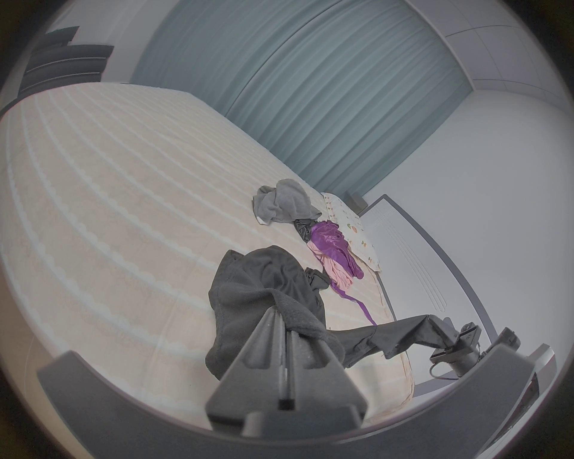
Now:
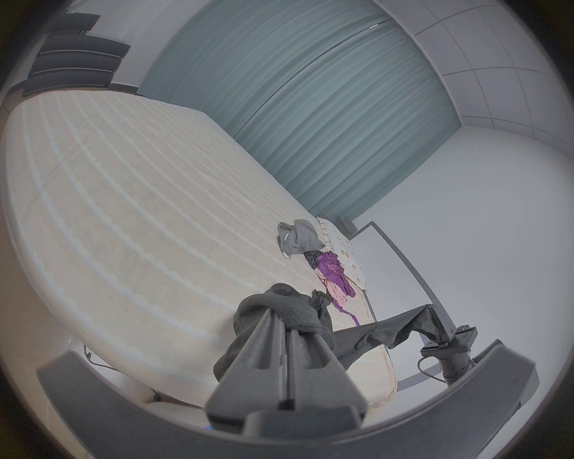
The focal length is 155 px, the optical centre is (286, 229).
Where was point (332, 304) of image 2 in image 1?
[330, 287]
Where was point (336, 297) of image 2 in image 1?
[336, 278]
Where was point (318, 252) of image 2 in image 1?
[313, 221]
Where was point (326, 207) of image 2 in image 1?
[332, 182]
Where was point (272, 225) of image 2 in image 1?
[248, 188]
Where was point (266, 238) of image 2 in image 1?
[234, 199]
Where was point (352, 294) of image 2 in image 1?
[360, 275]
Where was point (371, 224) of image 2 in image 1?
[384, 197]
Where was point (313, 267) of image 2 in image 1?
[305, 240]
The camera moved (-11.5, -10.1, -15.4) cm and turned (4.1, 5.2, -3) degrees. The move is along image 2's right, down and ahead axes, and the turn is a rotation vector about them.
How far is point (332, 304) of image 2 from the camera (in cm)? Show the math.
Match in image 1: (330, 287)
Lens distortion: too large to triangulate
Depth by eye ≈ 64.2 cm
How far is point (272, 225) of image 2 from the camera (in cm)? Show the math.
Match in image 1: (248, 188)
Lens distortion: small
Without the rotation = (248, 188) rotated by (-4.1, -5.2, 3) degrees = (235, 196)
Disparity in x = 235 − 272 = -37 px
Pixels from centre = 235 − 286 = -51 px
Depth = (focal length × move right − pixels from centre × move ahead) ÷ disparity = (155 × (-11.5) − (-51) × (-15.4)) ÷ (-37) = (-1782.5 − 785.4) ÷ (-37) = -2567.9 ÷ (-37) = 69.4 cm
